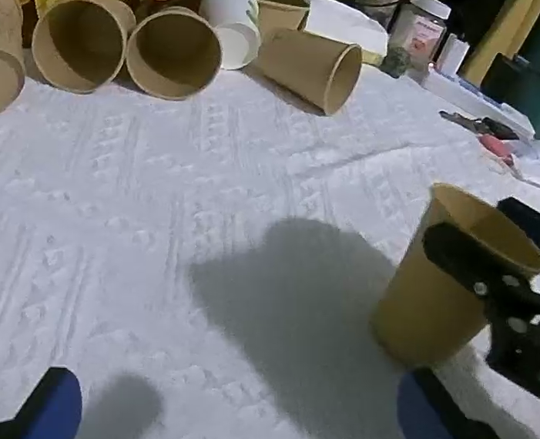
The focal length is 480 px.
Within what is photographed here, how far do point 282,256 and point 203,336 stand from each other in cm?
7.9

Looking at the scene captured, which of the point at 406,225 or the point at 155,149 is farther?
the point at 406,225

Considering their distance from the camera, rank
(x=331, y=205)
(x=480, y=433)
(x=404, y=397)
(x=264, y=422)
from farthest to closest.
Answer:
(x=331, y=205), (x=264, y=422), (x=404, y=397), (x=480, y=433)

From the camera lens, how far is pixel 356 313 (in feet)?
0.853

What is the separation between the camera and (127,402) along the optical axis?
0.567 ft

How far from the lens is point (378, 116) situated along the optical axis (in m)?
0.491

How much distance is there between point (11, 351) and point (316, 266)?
0.174m

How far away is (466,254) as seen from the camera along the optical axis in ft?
0.619

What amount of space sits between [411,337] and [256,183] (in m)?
0.148

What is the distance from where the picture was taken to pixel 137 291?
0.711 ft

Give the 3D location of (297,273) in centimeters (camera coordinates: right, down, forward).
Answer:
(1.6, 3.1, 26.7)

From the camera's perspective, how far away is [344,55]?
400mm

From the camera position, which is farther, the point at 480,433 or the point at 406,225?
the point at 406,225

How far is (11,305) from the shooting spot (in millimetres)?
183

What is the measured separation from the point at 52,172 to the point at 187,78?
164mm

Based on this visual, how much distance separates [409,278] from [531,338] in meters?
0.086

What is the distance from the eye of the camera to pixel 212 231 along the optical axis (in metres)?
0.269

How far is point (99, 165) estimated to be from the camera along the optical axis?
277mm

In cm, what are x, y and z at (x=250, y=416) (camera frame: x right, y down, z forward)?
(-0.7, 8.3, 18.9)

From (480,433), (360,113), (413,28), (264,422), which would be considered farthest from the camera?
(413,28)

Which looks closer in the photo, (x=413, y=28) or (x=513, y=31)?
(x=413, y=28)

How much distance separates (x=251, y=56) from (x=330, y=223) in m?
0.214

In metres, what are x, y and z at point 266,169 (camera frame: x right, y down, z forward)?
(-0.002, -0.035, 0.335)
